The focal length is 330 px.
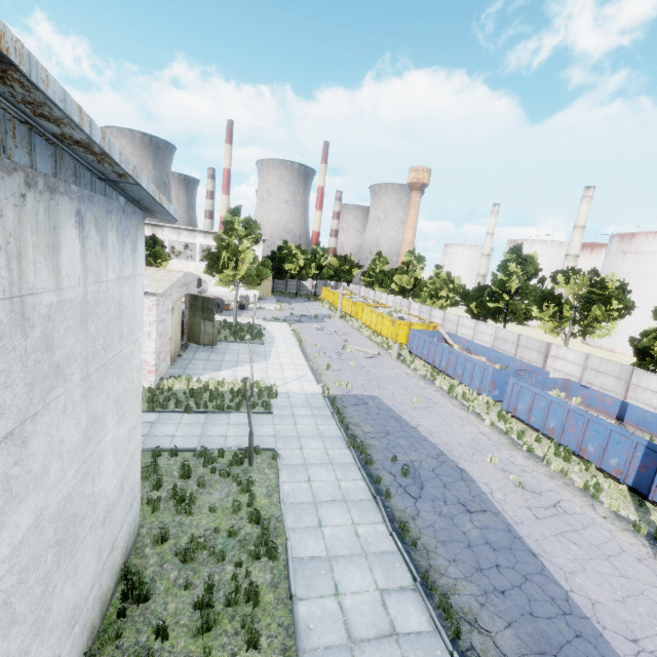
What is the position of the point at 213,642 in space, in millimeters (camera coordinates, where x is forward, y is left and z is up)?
(6379, 2243, -6090)

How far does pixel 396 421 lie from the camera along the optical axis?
16875 millimetres

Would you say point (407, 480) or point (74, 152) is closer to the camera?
point (74, 152)

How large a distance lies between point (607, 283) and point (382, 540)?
27.8m

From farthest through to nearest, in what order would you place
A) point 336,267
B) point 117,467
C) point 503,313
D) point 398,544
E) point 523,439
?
point 336,267
point 503,313
point 523,439
point 398,544
point 117,467

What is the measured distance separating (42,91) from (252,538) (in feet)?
32.0

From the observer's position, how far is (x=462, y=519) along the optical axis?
10500 millimetres

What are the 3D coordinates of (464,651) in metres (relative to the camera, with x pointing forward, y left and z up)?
(6.77, -2.80, -6.66)

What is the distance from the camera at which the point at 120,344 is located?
6234 mm

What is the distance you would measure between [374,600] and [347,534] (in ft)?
6.32

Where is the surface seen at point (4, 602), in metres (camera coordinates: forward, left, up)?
(3.54, 3.50, -2.95)

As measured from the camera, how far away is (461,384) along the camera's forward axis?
24.1 metres

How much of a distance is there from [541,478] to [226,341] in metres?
22.9

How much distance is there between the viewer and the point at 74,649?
5.31 meters

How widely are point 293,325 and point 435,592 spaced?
29672 mm

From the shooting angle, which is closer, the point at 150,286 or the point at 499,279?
the point at 150,286

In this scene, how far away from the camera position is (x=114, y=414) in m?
6.21

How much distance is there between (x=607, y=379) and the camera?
20.9 m

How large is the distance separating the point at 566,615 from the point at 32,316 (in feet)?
39.5

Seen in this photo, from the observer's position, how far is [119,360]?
20.5 ft

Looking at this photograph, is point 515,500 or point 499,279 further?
point 499,279

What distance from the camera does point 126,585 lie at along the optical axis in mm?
6973

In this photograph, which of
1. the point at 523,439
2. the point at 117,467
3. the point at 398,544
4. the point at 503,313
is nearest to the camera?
the point at 117,467
